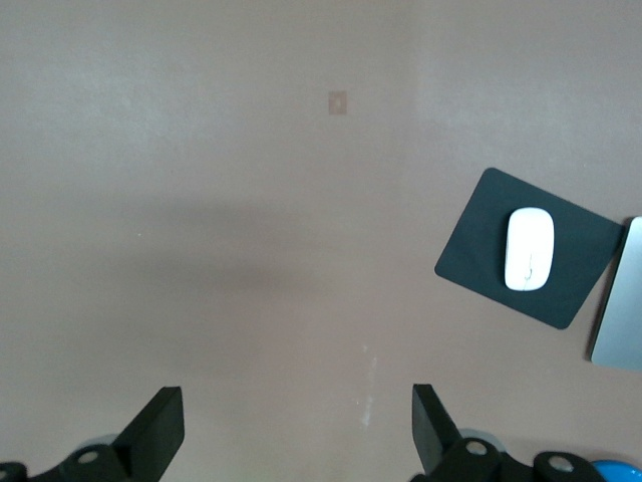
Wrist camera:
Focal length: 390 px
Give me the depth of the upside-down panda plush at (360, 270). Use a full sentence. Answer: I can't find the upside-down panda plush in this picture.
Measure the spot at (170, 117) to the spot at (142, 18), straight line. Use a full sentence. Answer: The real-world distance between the spot at (170, 117) and the spot at (142, 18) is approximately 13.0 cm.
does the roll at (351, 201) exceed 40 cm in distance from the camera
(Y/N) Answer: This photo doesn't show any roll.
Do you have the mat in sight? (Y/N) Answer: Y.
